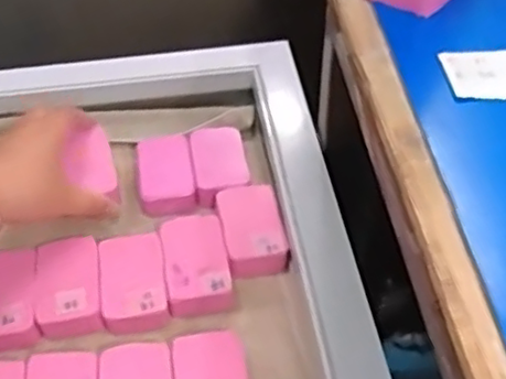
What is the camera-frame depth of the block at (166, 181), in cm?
57.3
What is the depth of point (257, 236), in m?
0.513
